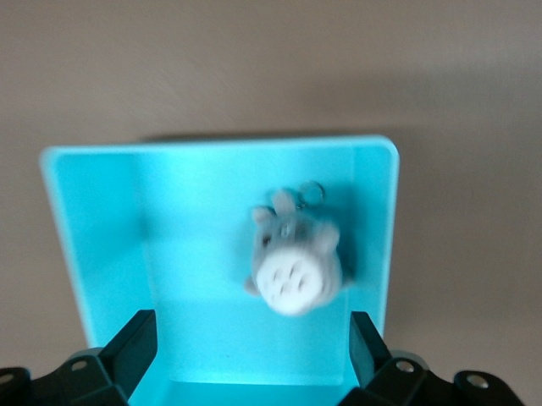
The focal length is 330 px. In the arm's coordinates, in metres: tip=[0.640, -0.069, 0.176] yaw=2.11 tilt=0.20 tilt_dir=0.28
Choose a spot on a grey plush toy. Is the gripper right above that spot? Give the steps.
Grey plush toy: at (296, 264)
Spot straight below the gripper: (270, 231)
Offset right in the picture ≈ 0.024 m
Offset up in the picture ≈ -0.017 m
Picture right, in the arm's axes = (cos(yaw), sin(yaw)) = (cos(2.11), sin(2.11)) = (-0.513, 0.858)
Picture up, in the arm's axes = (-sin(yaw), cos(yaw)) = (-0.858, -0.513)
Move = offset right × picture right + offset up × picture up = 0.024 × (-0.513, 0.858) + (-0.017) × (-0.858, -0.513) = (0.002, 0.029) m
Goal = tip + move = (0.640, -0.069) + (0.002, 0.029) = (0.642, -0.040) m
Distance to move = √(0.002² + 0.029²) = 0.029 m
Lined up (within 0.02 m)? 0.029 ≥ 0.02, so no
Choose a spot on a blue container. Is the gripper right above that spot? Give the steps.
Blue container: at (157, 228)
Spot straight below the gripper: (270, 231)
Offset right in the picture ≈ -0.122 m
Offset up in the picture ≈ -0.010 m
Picture right, in the arm's axes = (cos(yaw), sin(yaw)) = (cos(2.11), sin(2.11)) = (-0.513, 0.858)
Picture up, in the arm's axes = (-sin(yaw), cos(yaw)) = (-0.858, -0.513)
Move = offset right × picture right + offset up × picture up = -0.122 × (-0.513, 0.858) + (-0.010) × (-0.858, -0.513) = (0.071, -0.100) m
Goal = tip + move = (0.640, -0.069) + (0.071, -0.100) = (0.711, -0.169) m
Distance to move = √(0.071² + (-0.100)²) = 0.123 m
Lined up (within 0.02 m)? 0.123 ≥ 0.02, so no
